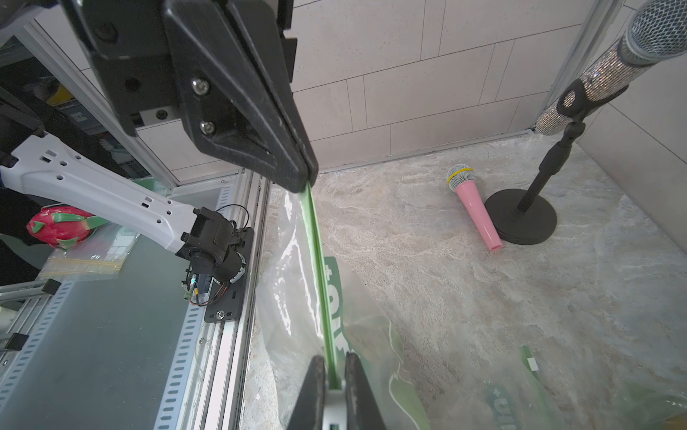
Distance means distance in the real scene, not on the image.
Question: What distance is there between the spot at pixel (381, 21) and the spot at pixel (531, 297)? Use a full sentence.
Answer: The direct distance between the spot at pixel (381, 21) and the spot at pixel (531, 297) works out to 528 millimeters.

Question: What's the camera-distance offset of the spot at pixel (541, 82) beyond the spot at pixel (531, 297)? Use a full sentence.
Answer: The spot at pixel (541, 82) sits deeper in the scene than the spot at pixel (531, 297), by 167 millimeters.

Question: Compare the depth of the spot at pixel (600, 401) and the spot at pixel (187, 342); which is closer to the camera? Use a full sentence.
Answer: From the camera's viewpoint, the closer of the spot at pixel (600, 401) and the spot at pixel (187, 342) is the spot at pixel (600, 401).

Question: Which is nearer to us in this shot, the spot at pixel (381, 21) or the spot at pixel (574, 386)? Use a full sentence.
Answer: Comparing the spot at pixel (381, 21) with the spot at pixel (574, 386), the nearer to the camera is the spot at pixel (574, 386).

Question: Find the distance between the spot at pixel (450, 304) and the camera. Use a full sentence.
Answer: The spot at pixel (450, 304) has a depth from the camera of 398 millimeters.

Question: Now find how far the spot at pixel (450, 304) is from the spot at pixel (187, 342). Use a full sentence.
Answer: The spot at pixel (187, 342) and the spot at pixel (450, 304) are 478 millimeters apart.

